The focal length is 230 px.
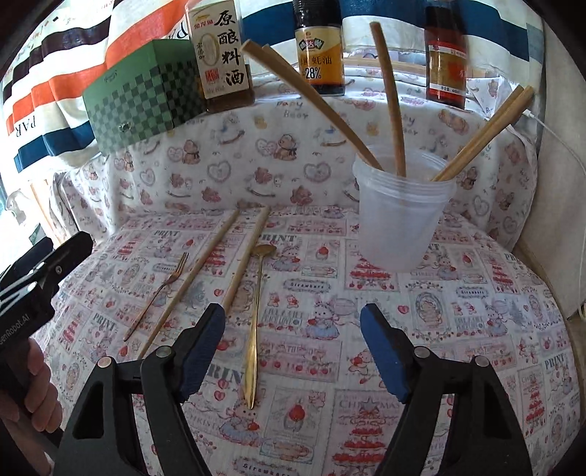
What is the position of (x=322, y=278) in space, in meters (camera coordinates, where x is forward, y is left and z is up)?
(0.215, -0.029, -0.031)

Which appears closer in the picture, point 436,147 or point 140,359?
point 140,359

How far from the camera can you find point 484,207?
0.24m

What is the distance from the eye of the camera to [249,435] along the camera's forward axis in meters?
0.11

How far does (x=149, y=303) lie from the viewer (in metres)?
0.21

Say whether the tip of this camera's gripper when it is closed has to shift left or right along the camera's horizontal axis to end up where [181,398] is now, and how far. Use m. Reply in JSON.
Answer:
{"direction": "left", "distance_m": 0.038}

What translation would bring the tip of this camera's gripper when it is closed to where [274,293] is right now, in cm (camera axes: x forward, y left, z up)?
(7.8, 1.8, -0.7)

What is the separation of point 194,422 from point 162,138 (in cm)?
33.6

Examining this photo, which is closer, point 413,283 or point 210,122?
point 413,283

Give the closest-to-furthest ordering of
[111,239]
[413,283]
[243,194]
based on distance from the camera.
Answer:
1. [413,283]
2. [243,194]
3. [111,239]

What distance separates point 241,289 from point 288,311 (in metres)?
0.05

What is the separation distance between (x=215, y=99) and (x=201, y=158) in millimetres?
85

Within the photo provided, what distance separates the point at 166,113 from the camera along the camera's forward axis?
0.21 m

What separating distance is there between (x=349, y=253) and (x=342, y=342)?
0.10 metres

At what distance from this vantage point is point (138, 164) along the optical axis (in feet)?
0.92

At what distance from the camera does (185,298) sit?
210 mm

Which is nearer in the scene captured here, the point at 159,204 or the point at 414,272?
the point at 414,272

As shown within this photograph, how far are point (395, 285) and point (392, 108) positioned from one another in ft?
0.53

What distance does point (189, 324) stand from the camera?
0.611ft

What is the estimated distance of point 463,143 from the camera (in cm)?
20.6

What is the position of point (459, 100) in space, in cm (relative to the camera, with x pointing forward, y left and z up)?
(19.5, -23.0, 20.2)

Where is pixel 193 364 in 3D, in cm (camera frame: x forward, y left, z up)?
(7.0, 3.7, -4.4)

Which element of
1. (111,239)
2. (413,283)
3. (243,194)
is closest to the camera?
(413,283)

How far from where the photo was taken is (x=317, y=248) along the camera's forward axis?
24.8 cm

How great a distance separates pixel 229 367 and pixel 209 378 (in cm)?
1.9

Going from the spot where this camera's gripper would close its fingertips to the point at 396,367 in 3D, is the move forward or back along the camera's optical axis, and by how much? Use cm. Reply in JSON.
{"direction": "back", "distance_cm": 6.3}

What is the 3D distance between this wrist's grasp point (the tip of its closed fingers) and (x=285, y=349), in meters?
0.06
